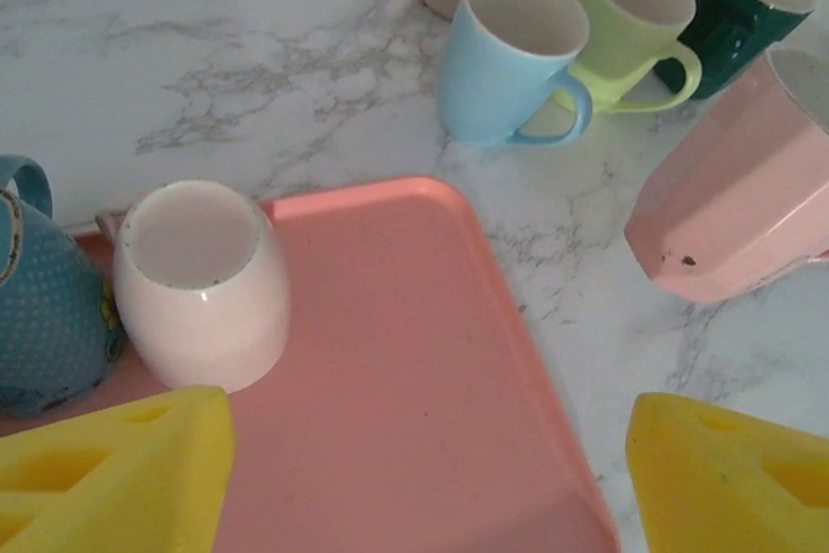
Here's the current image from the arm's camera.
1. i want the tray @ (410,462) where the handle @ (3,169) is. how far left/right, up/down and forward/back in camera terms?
Left by 0.180 meters, then up by 0.149 meters, then back by 0.051 meters.
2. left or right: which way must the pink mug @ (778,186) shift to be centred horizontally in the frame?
Left.
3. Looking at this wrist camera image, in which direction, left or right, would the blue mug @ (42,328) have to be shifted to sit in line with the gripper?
Right.
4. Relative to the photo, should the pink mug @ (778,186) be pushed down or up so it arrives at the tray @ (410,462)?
Down.
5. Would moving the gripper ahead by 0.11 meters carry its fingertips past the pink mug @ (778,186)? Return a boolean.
False
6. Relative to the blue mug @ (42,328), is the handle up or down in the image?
Up.
